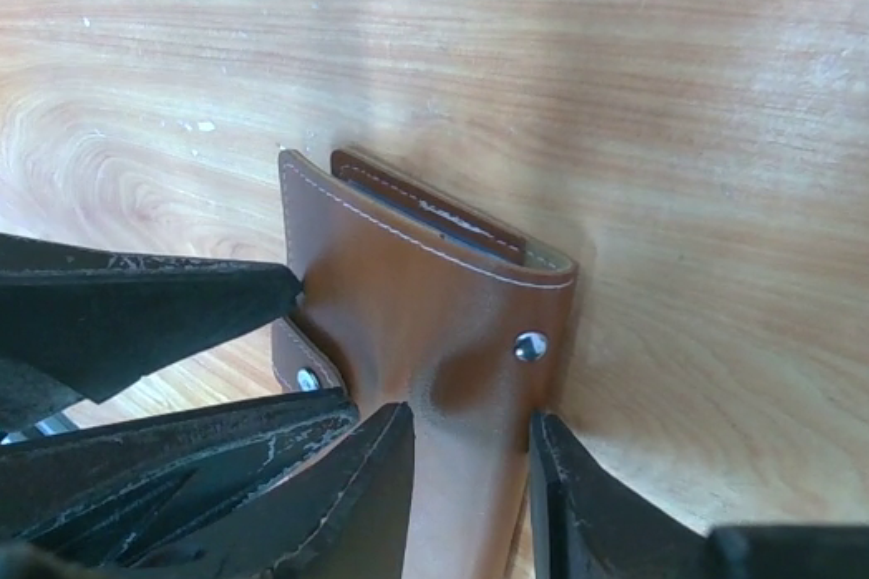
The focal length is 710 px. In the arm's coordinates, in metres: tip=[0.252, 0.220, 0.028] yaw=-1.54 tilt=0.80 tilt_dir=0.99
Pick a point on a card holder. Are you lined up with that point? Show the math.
Card holder: pixel (428, 324)
Where the gripper would land if lowered vertically: (478, 415)
Gap right in the image ≈ -0.012 m
Gap up in the image ≈ 0.018 m
Image right, in the arm's axes = (cos(yaw), sin(yaw)) = (cos(-1.54), sin(-1.54)) = (0.031, -1.000)
Image up, in the arm's axes = (-sin(yaw), cos(yaw)) = (1.000, 0.031)
Move = gap right × image right + gap up × image up = -0.012 × (0.031, -1.000) + 0.018 × (1.000, 0.031) = (0.018, 0.013) m
Target = tip + move = (0.252, 0.220) + (0.018, 0.013) = (0.270, 0.233) m
Length of the move = √(0.018² + 0.013²) = 0.022 m
Lined up (within 0.02 m)? 0.022 ≥ 0.02, so no
